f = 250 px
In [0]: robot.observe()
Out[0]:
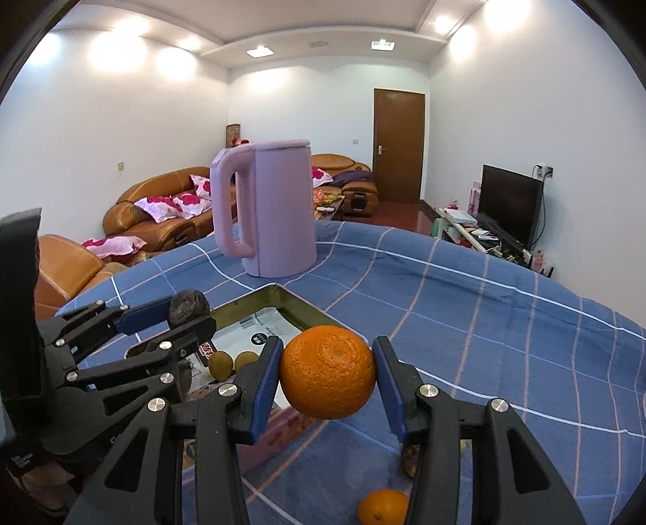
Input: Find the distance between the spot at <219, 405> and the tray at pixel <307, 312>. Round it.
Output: about 0.20 meters
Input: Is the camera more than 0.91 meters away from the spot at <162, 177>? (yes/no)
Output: yes
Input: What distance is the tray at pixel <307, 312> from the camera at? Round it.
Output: about 0.27 meters
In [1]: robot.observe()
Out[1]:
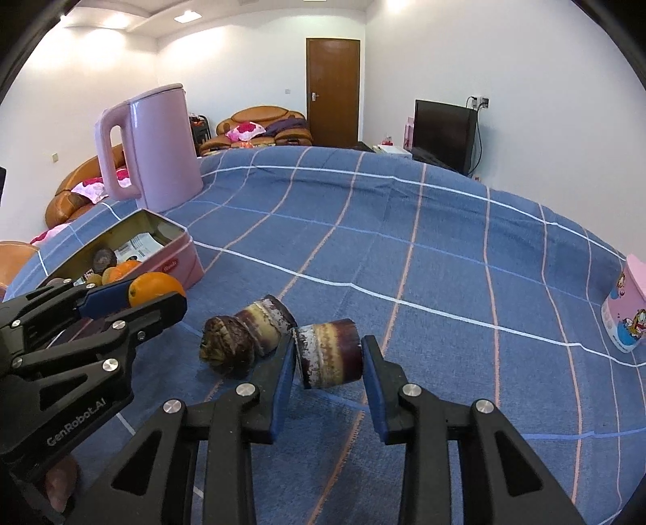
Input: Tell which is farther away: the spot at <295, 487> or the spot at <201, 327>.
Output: the spot at <201, 327>
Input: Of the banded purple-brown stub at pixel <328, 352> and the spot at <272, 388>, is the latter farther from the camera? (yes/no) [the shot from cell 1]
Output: no
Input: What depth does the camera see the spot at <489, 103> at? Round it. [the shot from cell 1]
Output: about 0.95 meters
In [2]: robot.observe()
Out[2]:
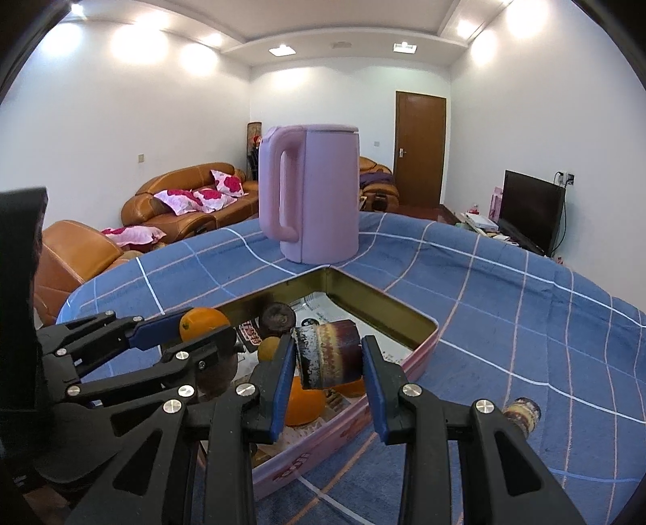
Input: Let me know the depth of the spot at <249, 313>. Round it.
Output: about 0.24 meters
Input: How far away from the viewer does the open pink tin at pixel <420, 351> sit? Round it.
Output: about 0.17 meters
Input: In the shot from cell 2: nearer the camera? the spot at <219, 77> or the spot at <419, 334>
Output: the spot at <419, 334>
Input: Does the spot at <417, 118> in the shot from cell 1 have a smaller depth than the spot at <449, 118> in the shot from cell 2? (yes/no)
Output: yes
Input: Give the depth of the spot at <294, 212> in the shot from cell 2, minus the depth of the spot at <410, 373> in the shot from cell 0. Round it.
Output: 0.27 meters
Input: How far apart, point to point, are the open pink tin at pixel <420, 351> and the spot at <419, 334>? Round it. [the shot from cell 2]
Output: about 0.04 meters
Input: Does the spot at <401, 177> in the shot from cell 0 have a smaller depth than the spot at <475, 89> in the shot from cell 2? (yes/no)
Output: no
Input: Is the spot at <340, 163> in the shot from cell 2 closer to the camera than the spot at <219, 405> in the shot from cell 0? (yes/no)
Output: no
